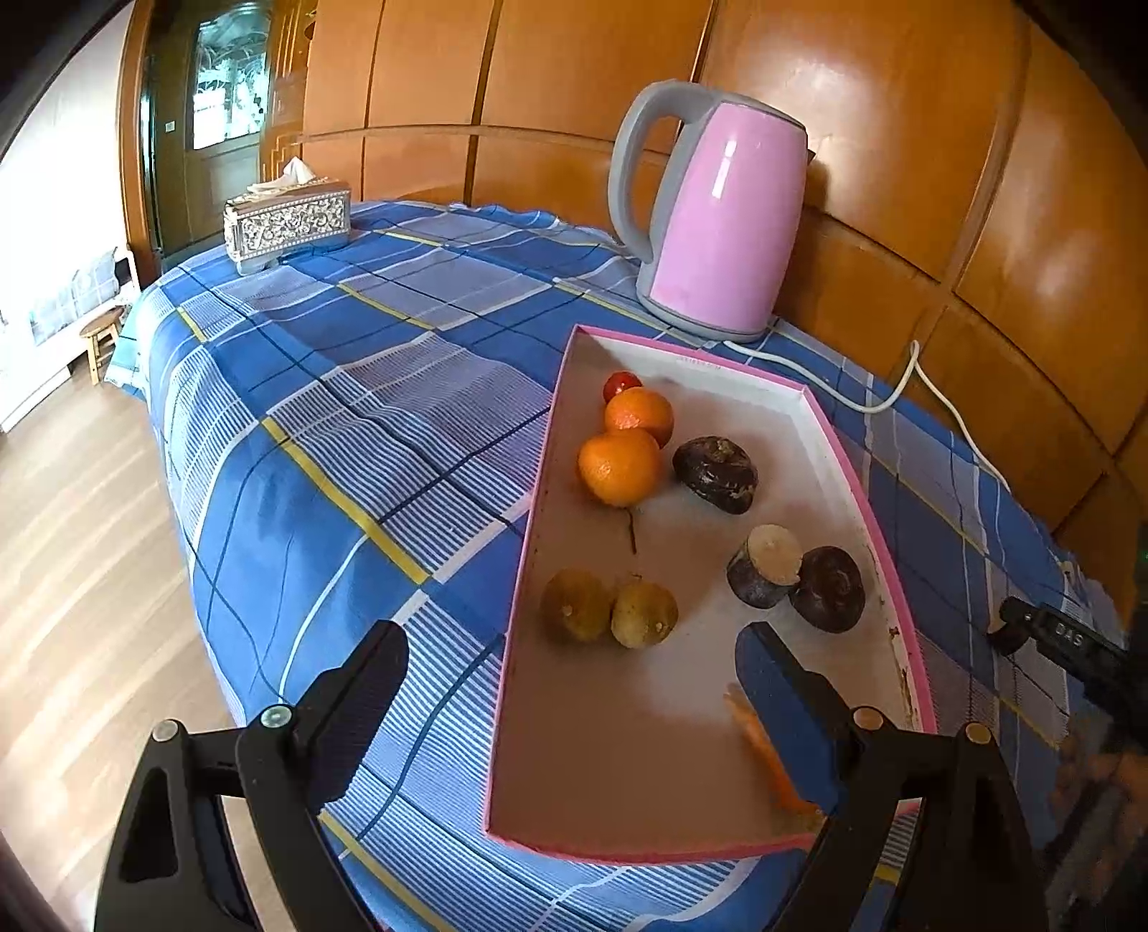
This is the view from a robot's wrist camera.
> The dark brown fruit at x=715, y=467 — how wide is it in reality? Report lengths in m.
0.048 m
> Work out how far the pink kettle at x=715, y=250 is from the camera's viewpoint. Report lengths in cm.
33.5 cm
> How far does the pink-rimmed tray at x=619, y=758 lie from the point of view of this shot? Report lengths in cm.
14.0 cm
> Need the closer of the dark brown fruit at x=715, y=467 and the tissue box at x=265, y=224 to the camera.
The dark brown fruit
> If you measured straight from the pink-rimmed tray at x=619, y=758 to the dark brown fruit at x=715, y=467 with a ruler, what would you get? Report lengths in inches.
5.9 in
